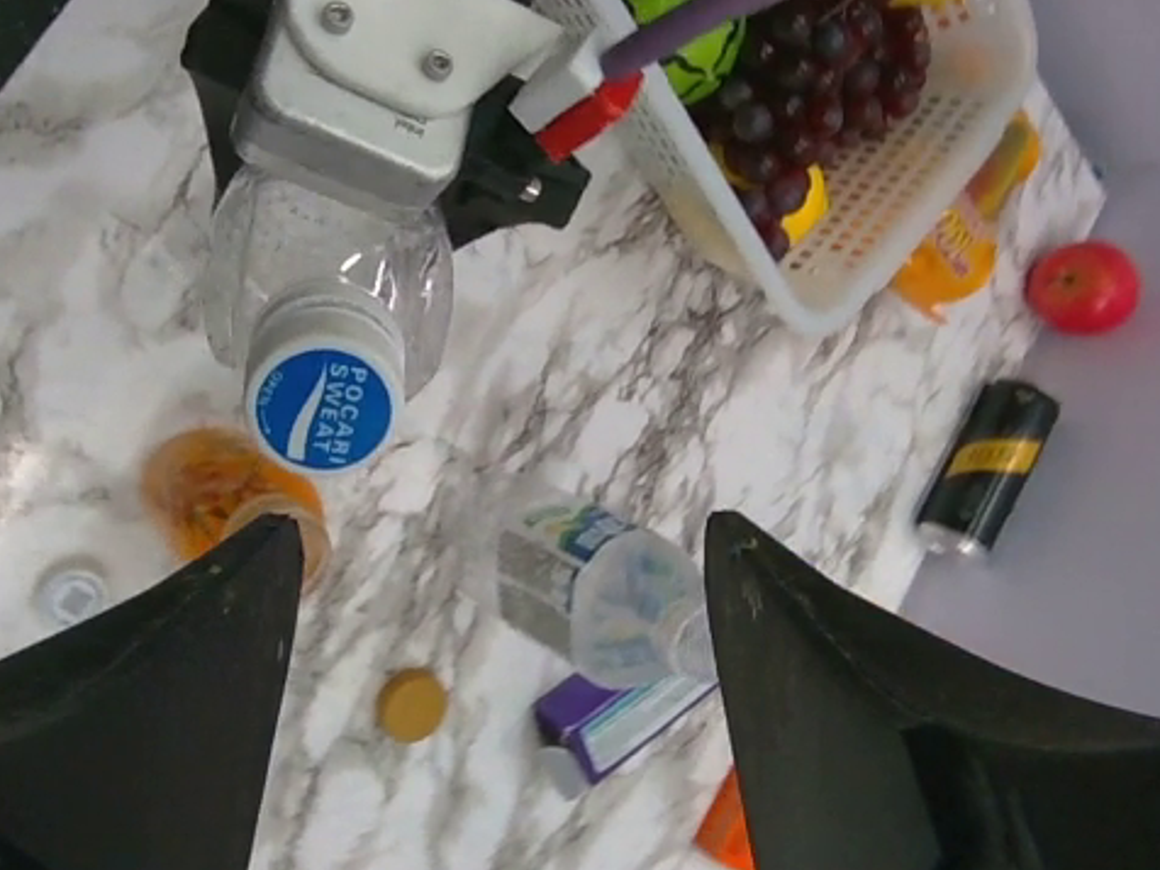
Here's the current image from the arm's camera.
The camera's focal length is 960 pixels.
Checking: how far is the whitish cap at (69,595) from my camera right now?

16.7 inches

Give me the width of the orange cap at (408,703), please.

1.6 inches

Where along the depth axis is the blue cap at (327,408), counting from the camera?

7.0 inches

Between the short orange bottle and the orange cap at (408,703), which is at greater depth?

the orange cap

